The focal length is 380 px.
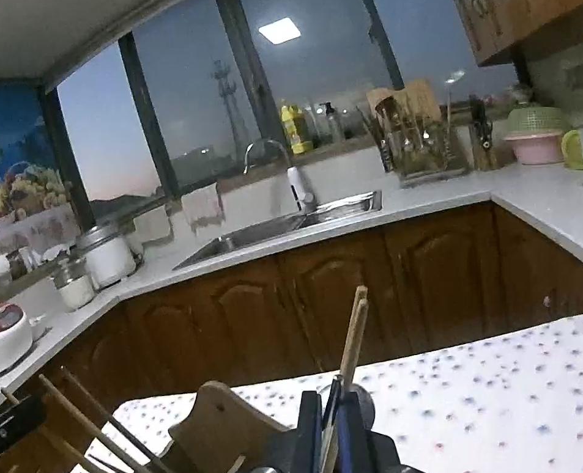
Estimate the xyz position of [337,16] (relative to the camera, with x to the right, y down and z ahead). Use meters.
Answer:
(0.198, -1.127, 1.660)

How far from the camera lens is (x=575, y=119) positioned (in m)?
1.159

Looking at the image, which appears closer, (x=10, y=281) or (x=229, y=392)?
(x=229, y=392)

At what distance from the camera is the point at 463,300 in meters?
1.123

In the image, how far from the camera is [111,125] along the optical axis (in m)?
2.045

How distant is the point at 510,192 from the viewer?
0.926 metres

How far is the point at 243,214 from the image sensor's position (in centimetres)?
180.6

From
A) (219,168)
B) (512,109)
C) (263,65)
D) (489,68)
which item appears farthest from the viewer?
(219,168)

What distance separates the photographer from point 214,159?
1.962 metres

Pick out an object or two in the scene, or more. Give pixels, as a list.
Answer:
- thin metal utensil (332, 424)

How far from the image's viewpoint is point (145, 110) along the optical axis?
1982 mm

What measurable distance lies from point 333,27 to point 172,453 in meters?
1.913

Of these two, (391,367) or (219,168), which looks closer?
(391,367)

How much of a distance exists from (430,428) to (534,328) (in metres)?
0.216

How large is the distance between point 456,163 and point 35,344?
1801 millimetres

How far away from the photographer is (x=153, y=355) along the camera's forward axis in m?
1.467

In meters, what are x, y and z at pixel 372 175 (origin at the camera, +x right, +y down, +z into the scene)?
(0.348, -0.272, 1.611)

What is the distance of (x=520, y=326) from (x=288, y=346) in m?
0.798
